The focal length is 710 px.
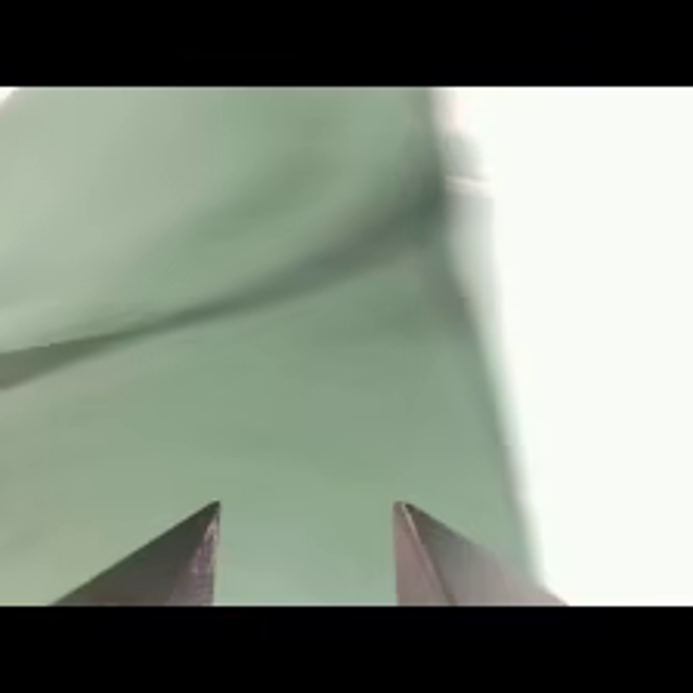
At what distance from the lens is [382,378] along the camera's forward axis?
11.52 inches

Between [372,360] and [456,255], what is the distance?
0.184ft

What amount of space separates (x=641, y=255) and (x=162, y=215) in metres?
0.22

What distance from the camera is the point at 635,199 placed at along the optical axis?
0.23m

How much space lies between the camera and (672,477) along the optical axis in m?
0.23

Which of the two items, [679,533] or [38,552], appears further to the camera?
[38,552]

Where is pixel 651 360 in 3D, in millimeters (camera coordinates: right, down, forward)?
(112, -8, 228)

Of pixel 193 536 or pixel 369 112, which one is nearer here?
pixel 193 536

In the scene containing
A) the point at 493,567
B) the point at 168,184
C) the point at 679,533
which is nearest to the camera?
the point at 493,567

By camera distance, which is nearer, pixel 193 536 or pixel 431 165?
pixel 193 536

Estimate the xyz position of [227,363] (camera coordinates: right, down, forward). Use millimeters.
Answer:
(-36, -10, 344)

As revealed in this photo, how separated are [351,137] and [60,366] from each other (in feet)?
0.76

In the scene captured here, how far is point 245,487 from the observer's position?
0.35 m

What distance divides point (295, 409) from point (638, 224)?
15.9 cm

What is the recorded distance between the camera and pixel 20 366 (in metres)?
0.43

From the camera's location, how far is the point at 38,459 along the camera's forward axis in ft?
1.43

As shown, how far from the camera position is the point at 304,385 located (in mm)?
318

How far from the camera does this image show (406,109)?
0.27 m

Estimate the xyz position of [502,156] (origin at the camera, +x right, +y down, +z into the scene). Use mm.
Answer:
(71, -81, 250)

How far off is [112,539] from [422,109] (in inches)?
11.36

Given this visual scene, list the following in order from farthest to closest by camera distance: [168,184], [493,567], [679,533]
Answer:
[168,184]
[679,533]
[493,567]

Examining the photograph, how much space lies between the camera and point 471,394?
0.27 metres

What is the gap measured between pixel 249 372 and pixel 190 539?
0.581 ft
